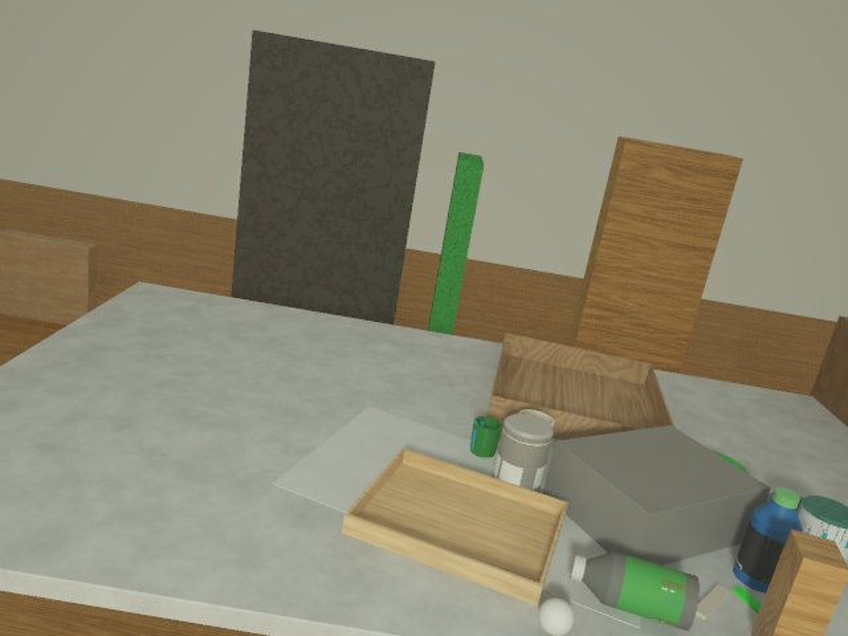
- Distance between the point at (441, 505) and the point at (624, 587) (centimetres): 27.5 cm
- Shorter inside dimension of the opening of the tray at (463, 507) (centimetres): 19.6 cm
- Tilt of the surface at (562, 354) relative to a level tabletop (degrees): 90 degrees
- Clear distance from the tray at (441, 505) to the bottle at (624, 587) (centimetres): 2.6 cm
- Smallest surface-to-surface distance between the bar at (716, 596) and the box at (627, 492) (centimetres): 5.6 cm
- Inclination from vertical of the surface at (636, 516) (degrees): 1 degree
